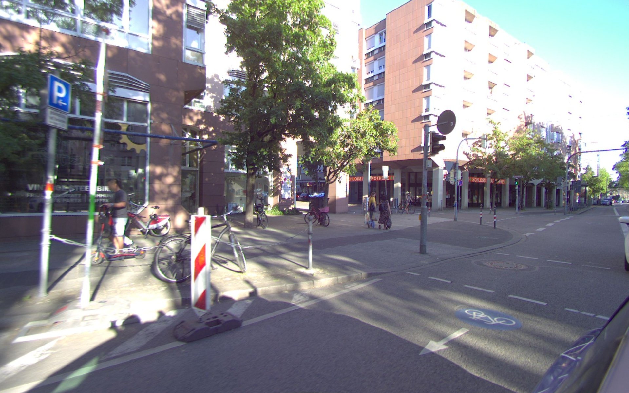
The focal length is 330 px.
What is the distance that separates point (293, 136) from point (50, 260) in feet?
28.9

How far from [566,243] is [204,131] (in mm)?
17114

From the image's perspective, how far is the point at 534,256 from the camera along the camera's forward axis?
322 inches

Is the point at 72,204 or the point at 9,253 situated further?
the point at 72,204

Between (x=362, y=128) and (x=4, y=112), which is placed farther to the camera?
(x=362, y=128)

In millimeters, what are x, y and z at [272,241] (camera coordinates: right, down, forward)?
(-1201, 1466, 10240)

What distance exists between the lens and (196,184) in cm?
1928

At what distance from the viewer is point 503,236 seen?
39.2 feet

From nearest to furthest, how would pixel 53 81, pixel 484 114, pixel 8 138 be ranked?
1. pixel 53 81
2. pixel 8 138
3. pixel 484 114

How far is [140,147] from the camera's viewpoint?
10.8 m

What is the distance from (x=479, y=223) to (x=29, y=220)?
18.5m

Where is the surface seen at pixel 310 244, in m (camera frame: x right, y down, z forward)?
(0.01, 1.48, 9.63)

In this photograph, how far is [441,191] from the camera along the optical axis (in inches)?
1276

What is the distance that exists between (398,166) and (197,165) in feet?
77.9

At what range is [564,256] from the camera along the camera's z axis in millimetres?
8282

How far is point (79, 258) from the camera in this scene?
7.16 meters

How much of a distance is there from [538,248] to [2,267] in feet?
42.6

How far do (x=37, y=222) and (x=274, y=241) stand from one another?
266 inches

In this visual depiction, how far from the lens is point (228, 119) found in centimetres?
1262

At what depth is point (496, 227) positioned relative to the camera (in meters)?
15.0

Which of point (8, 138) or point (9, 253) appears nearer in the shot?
point (8, 138)

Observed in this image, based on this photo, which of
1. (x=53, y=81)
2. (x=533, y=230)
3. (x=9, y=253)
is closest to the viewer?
(x=53, y=81)

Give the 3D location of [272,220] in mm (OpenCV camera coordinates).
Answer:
(-2017, 1400, 17163)
